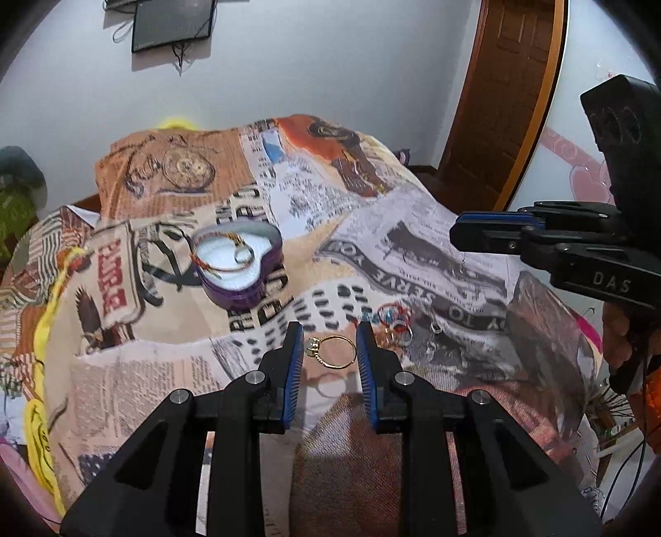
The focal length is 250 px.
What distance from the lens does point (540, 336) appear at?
19.2cm

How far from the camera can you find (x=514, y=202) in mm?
1009

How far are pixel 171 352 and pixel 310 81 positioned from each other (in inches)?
59.49

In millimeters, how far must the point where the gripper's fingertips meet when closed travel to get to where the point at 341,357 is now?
51

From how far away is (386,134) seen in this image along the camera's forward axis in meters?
1.69

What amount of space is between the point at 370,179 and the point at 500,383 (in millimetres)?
499

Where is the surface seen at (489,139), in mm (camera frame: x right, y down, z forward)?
(1215, -973, 1483)

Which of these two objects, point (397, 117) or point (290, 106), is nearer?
point (290, 106)

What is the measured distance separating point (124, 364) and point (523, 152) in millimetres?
1438

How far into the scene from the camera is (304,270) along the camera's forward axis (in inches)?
9.94

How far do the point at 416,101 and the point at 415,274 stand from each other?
1.90m

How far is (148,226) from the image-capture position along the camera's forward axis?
303mm

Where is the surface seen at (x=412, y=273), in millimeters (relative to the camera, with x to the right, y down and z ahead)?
(84, 7, 253)

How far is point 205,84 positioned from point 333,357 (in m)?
1.39

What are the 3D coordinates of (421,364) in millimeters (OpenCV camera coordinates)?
(66, 72, 168)

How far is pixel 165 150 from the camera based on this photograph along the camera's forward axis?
44.0 centimetres

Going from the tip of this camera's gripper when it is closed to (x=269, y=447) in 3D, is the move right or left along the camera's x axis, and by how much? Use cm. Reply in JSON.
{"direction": "left", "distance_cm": 3.5}

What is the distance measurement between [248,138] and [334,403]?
756 mm

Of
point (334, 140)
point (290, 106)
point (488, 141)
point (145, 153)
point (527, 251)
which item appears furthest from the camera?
point (488, 141)

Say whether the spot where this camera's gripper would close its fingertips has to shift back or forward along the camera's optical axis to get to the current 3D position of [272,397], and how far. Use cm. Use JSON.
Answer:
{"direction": "back", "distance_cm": 5.7}

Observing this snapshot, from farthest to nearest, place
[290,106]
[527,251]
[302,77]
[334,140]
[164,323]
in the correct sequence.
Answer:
1. [290,106]
2. [302,77]
3. [334,140]
4. [164,323]
5. [527,251]

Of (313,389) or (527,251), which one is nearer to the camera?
(527,251)

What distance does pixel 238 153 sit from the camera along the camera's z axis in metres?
0.60

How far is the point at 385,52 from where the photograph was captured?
1.18m

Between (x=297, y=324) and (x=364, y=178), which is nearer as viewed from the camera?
(x=297, y=324)

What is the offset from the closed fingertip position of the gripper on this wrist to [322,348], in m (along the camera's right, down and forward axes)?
(-0.005, 0.024, 0.045)

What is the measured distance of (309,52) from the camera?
1.03m
